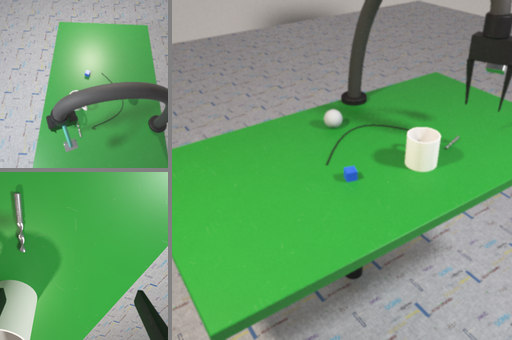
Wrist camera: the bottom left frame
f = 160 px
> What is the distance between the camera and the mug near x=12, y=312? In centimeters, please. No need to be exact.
It's about 21 centimeters away.
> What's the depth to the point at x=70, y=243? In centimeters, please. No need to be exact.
The camera is 23 centimeters from the point at x=70, y=243.
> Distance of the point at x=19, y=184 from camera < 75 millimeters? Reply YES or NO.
NO
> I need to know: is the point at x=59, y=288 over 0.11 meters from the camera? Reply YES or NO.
YES
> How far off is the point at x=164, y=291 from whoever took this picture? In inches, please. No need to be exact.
Estimated at 65 inches.
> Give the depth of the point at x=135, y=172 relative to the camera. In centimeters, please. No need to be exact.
I'd estimate 18 centimeters.
